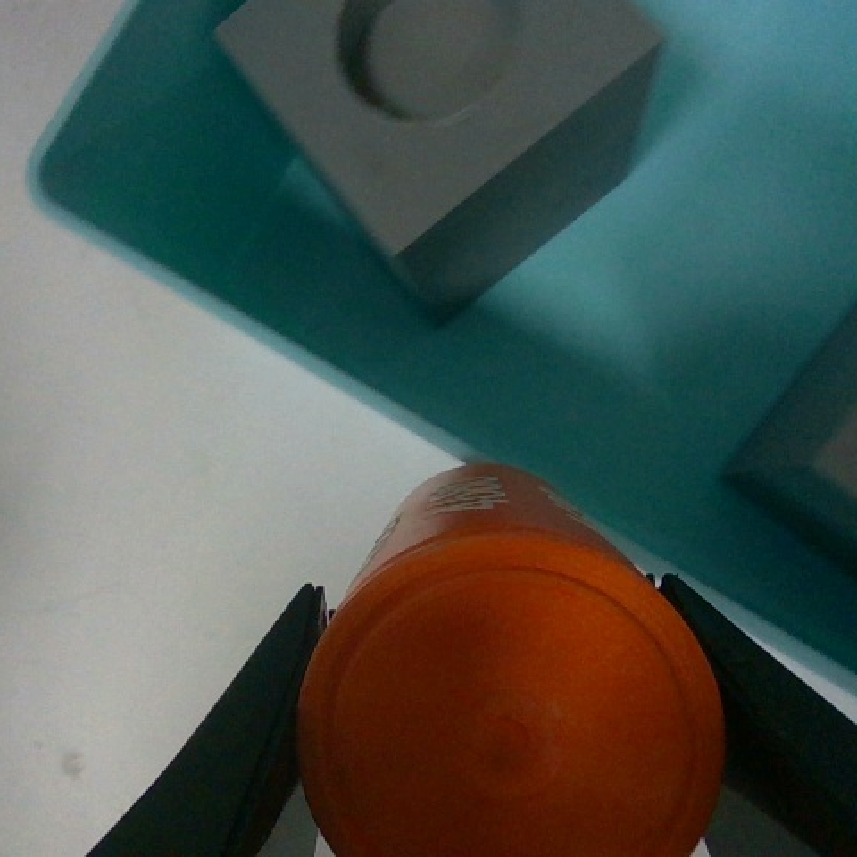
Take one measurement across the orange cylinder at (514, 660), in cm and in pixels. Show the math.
True size ≈ 4.2 cm
Endpoints: (311, 660), (707, 660)
Size in the image = 707 - 311 = 396 px
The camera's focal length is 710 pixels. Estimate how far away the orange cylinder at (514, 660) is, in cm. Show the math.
Depth = focal length * true size / size in the image = 710 * 4.2 / 396 = 7.5 cm
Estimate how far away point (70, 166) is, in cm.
19.5
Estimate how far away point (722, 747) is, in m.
0.07
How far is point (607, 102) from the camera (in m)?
0.19
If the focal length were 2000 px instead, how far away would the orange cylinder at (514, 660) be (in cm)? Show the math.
Depth = focal length * true size / size in the image = 2000 * 4.2 / 396 = 21.2 cm
